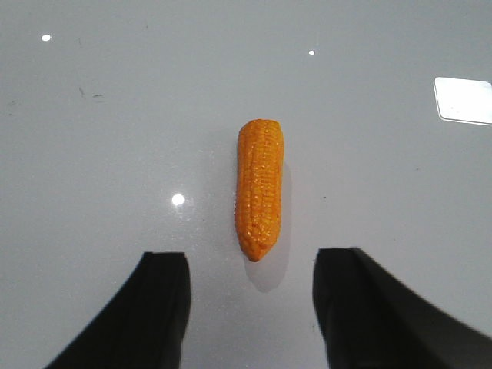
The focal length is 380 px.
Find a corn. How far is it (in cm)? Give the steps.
Location: (260, 140)
Opposite edges: (237, 189), (280, 191)
Apparent size = √((280 - 237)² + (191 - 189)²) = 43 px
Physical size ≈ 3.7 cm
Distance from the camera = focal length · physical size / apparent size = 380 · 3.7 / 43 = 32.7 cm
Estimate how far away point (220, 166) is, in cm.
37.5
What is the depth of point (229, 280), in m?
0.31
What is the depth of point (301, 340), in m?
0.28
